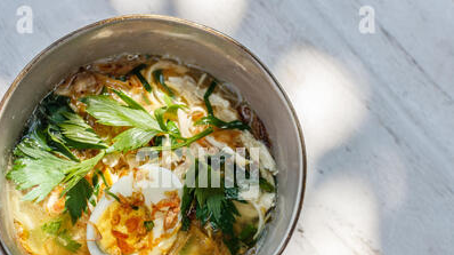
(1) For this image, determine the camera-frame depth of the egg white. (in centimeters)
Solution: 37.7
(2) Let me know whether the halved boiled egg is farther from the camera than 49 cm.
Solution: no
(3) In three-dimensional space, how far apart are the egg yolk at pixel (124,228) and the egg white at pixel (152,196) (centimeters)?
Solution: 2.0
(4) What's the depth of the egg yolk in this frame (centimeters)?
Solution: 37.4
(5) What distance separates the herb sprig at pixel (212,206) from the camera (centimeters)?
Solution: 37.0
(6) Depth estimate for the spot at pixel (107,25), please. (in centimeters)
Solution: 35.5
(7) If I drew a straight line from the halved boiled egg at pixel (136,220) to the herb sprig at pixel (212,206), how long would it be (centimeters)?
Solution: 3.8
